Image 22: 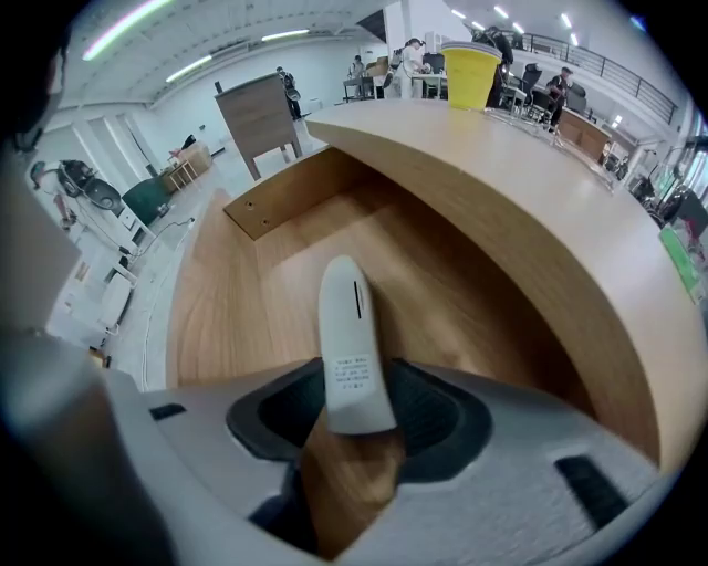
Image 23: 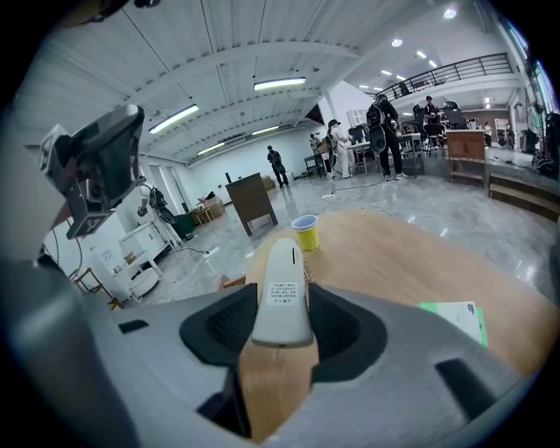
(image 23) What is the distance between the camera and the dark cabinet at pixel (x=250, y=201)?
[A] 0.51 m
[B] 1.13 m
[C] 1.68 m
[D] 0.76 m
C
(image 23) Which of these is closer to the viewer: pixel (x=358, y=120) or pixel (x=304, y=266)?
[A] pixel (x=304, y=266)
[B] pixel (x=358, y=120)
A
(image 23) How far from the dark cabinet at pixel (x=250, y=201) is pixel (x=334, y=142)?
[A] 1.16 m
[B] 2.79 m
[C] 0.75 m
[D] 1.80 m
B
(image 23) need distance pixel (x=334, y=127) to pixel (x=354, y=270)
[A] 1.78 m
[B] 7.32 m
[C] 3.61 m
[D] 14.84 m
C
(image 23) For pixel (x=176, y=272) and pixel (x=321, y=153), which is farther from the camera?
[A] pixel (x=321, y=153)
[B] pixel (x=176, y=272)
A
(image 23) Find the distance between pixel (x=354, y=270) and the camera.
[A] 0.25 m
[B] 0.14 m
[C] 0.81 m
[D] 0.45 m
A
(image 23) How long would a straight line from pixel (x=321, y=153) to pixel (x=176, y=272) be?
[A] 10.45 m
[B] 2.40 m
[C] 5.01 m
C
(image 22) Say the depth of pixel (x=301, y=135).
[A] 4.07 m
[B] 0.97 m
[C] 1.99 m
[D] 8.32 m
C
